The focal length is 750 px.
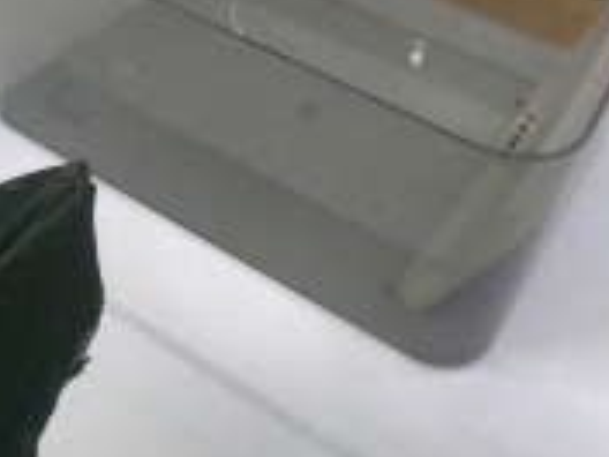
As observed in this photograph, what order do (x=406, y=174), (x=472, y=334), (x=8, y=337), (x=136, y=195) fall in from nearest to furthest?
1. (x=8, y=337)
2. (x=406, y=174)
3. (x=472, y=334)
4. (x=136, y=195)

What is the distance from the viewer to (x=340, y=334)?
25.4 centimetres

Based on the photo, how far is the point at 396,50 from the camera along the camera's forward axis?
35.8 centimetres

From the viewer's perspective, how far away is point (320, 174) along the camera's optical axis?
21.7cm

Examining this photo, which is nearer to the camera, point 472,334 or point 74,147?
point 472,334

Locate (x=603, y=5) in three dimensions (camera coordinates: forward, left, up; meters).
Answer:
(0.308, -0.128, 0.095)

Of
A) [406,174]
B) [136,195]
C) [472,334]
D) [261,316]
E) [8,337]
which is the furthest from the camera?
[136,195]

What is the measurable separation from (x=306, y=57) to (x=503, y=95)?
3.69 inches

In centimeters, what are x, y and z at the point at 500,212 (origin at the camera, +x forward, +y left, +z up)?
(19.0, -5.0, 0.4)

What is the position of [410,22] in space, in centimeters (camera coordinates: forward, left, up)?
(37.2, -5.4, 10.5)

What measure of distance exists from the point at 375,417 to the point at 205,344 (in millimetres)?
59

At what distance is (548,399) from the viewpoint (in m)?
0.242

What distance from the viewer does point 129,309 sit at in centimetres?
25.6

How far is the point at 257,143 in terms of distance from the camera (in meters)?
0.224

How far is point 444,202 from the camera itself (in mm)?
196

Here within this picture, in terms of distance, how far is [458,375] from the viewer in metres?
0.246

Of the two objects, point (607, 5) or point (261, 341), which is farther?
point (607, 5)

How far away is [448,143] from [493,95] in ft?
0.563

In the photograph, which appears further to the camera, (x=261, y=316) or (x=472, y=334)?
(x=261, y=316)

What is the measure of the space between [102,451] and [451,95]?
8.27 inches

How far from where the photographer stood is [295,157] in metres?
0.218

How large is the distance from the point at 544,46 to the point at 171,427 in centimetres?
23.7

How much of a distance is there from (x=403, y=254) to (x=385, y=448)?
59mm
